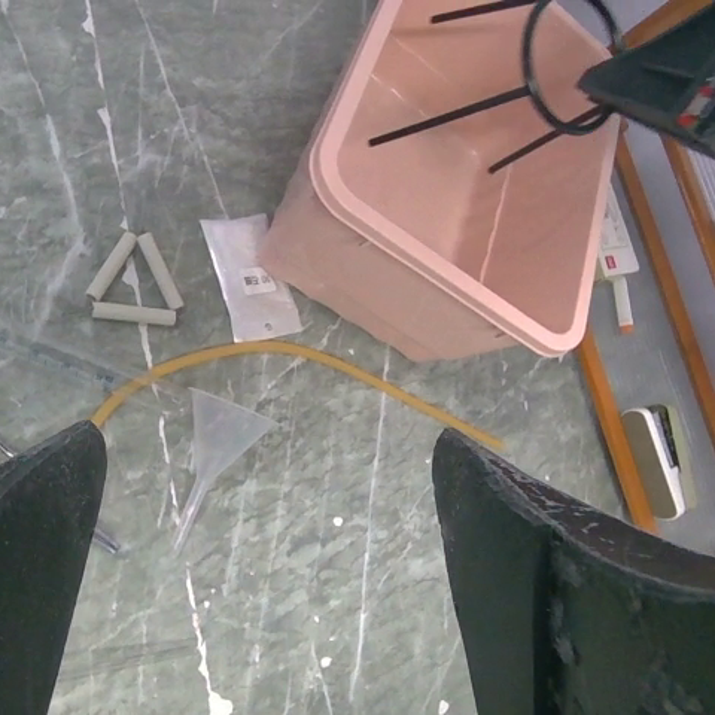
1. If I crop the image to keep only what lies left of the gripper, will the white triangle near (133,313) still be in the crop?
yes
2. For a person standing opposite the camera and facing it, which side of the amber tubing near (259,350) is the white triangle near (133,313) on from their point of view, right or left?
right
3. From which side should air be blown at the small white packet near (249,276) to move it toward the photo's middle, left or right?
left
